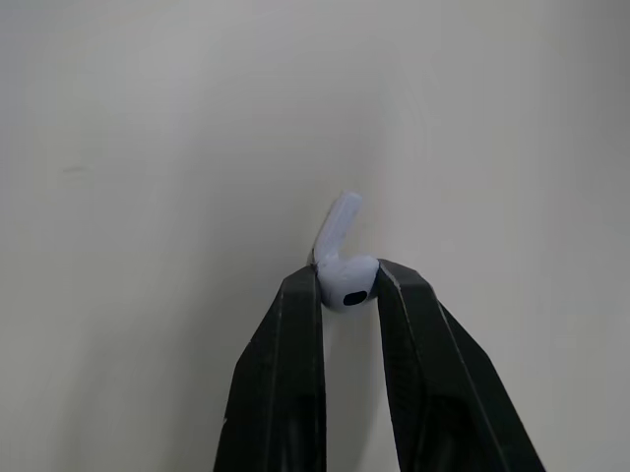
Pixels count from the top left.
Find the real distance, not the image one, between pixel x=156, y=228 and pixel x=185, y=308. -> roughly 2.1 centimeters
is the camera less than 15 centimeters away from pixel x=156, y=228 -> yep
Where along the depth axis is pixel x=273, y=153, counting from the camera? -> roughly 9.6 centimeters
Report the depth value at pixel x=351, y=160. -> roughly 10.1 centimeters
What's the camera depth reading for pixel x=183, y=113? -> roughly 9.0 centimeters
